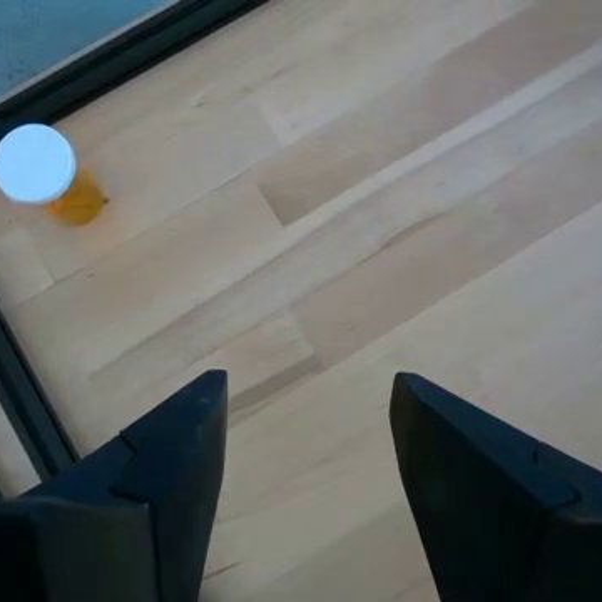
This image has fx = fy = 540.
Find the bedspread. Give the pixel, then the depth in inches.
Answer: Not in frame
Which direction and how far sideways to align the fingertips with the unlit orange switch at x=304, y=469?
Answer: No unlit orange switch in this image
